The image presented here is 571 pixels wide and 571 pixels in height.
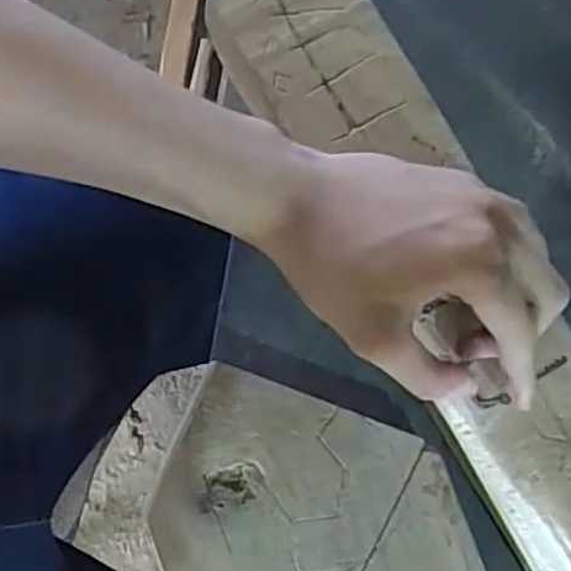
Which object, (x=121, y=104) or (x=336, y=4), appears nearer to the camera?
(x=121, y=104)

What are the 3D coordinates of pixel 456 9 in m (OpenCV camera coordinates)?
(0.092, -0.152, 0.421)

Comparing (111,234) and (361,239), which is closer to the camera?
(361,239)

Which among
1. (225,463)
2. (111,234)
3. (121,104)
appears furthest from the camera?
(111,234)

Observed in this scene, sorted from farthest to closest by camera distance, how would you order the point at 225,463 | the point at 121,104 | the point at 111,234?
the point at 111,234 > the point at 225,463 > the point at 121,104

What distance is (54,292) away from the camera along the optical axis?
43.6 cm

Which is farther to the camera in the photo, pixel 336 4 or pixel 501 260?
pixel 336 4

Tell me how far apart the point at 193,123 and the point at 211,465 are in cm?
15.7

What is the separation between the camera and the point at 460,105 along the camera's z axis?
40.4 centimetres

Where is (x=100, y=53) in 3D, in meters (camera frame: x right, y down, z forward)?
(-0.076, -0.094, 0.288)

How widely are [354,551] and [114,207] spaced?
0.827ft

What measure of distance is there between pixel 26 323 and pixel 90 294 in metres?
0.05

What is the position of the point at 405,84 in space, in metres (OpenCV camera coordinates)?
(0.057, -0.098, 0.369)

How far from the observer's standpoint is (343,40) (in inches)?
14.55

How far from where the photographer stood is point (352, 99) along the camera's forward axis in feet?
1.20

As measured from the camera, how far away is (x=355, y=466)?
348 millimetres

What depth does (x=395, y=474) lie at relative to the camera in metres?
0.35

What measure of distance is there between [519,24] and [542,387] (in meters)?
0.21

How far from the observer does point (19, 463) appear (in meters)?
0.40

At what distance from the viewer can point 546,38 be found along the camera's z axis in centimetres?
43.1

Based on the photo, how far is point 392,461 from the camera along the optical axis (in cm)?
35.1

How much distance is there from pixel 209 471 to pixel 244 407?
0.114ft
